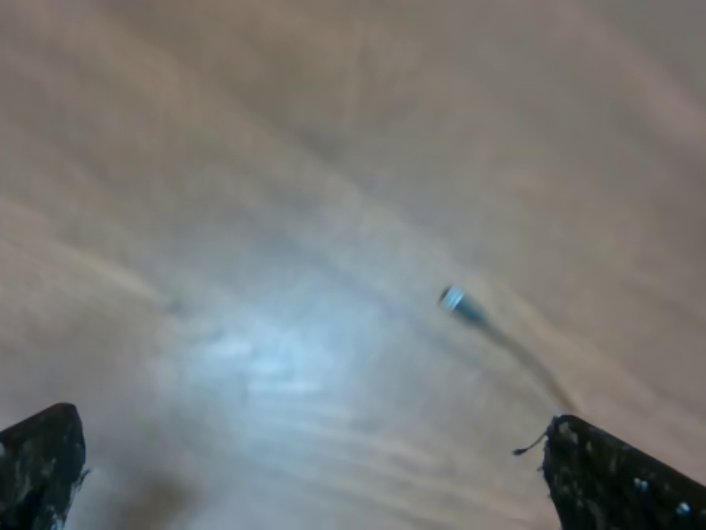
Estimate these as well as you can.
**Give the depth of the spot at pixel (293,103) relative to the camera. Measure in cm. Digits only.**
40.8

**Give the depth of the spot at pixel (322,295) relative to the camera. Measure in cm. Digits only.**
38.3

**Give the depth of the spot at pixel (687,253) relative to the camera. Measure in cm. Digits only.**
53.9

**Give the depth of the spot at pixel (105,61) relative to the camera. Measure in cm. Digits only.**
35.8

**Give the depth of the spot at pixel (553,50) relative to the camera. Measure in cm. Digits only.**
53.1

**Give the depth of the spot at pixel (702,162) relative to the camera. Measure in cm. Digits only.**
57.8

